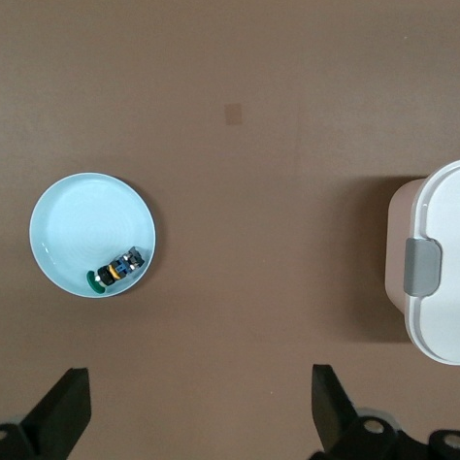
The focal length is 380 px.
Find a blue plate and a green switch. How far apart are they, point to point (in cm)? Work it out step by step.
Blue plate: at (73, 221), depth ≈ 56.3 cm
Green switch: at (114, 273), depth ≈ 53.5 cm
Gap across the image ≈ 10.2 cm
Depth gap = 56.3 − 53.5 = 2.8 cm
Total distance = √(gap across the image² + depth gap²) = √(10.2² + 2.8²) = 10.6 cm
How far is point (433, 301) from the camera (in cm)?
41.6
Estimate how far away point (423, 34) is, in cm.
52.5
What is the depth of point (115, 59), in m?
0.536
